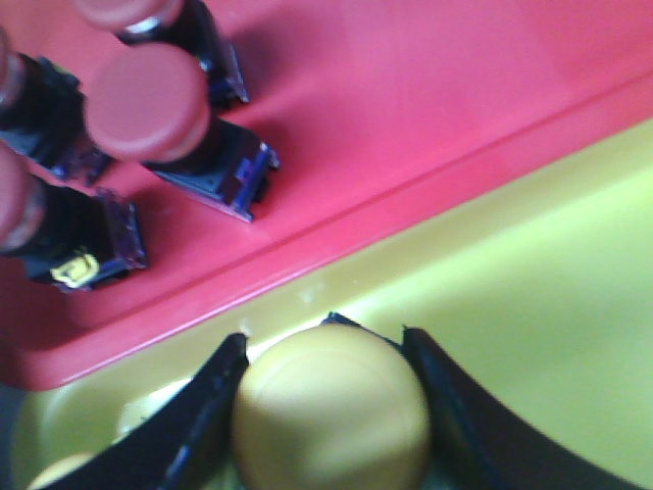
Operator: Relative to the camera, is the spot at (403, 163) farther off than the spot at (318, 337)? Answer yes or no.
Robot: yes
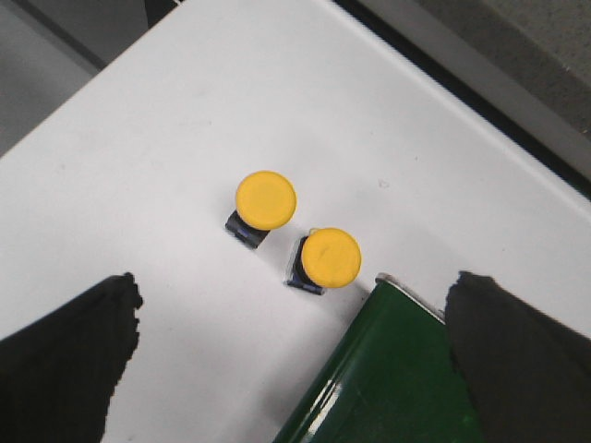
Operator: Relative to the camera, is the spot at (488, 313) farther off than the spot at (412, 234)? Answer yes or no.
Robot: no
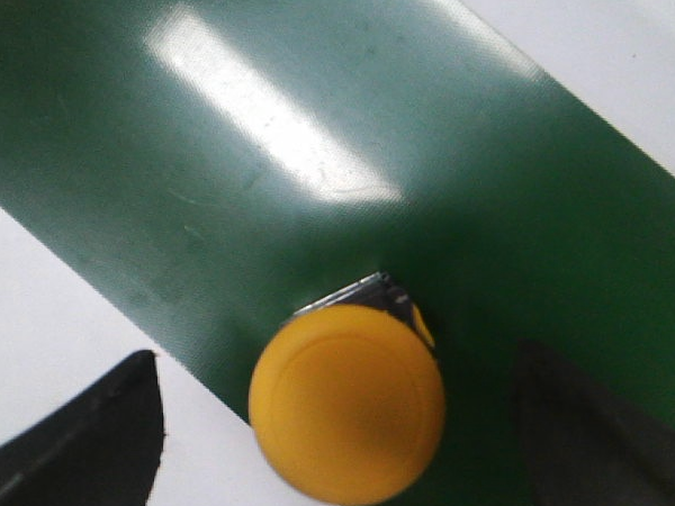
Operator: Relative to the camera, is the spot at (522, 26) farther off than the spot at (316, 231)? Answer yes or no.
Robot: yes
